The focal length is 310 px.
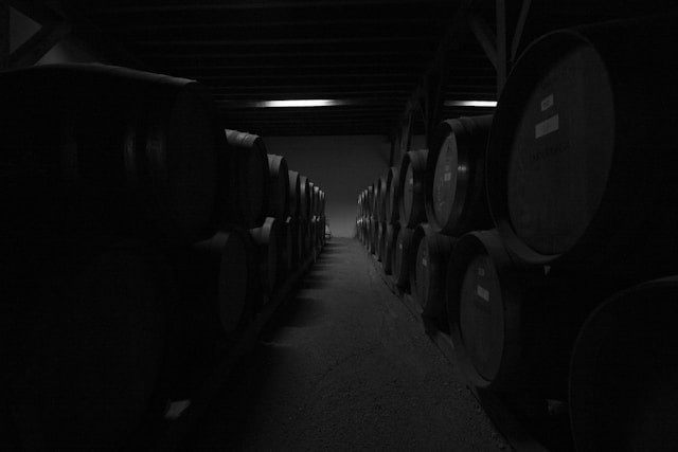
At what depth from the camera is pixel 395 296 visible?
387 cm

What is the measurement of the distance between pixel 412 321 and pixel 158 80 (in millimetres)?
2731

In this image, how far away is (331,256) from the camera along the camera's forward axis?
765cm

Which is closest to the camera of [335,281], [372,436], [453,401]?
[372,436]

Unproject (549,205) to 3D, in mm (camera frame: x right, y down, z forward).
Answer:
(714, -68, 1042)

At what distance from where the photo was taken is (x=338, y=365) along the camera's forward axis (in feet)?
7.07

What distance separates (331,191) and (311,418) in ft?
39.2

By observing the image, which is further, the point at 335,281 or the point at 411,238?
the point at 335,281

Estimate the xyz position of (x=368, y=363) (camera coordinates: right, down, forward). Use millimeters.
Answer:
(207, 979, 2182)

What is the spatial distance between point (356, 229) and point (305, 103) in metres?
6.32

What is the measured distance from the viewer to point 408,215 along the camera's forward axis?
3.07 meters

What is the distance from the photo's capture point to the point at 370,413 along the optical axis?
5.31 ft

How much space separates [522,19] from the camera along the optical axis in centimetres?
160

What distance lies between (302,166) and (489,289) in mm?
12357

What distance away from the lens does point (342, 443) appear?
1.41 meters

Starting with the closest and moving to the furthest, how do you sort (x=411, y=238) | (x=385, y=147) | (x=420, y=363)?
(x=420, y=363)
(x=411, y=238)
(x=385, y=147)

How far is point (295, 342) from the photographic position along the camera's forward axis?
2.55 meters

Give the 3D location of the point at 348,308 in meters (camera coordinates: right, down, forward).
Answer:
(0.10, 0.93, 3.47)

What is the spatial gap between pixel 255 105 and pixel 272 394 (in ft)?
23.9

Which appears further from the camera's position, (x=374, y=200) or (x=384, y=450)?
(x=374, y=200)

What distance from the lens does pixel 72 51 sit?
4656 mm

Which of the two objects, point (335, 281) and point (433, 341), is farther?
point (335, 281)
